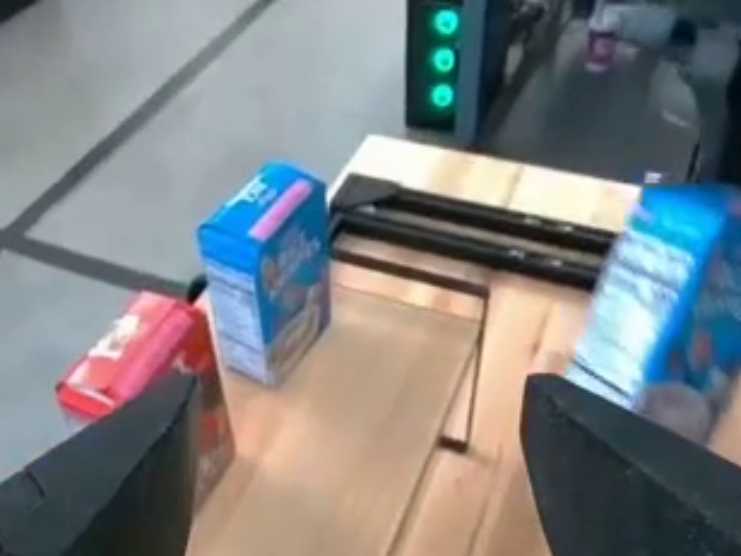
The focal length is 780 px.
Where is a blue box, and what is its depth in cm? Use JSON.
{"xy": [265, 229], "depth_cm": 42.8}
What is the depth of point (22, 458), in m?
1.690
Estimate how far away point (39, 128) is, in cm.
269.1
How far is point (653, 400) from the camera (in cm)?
34.6
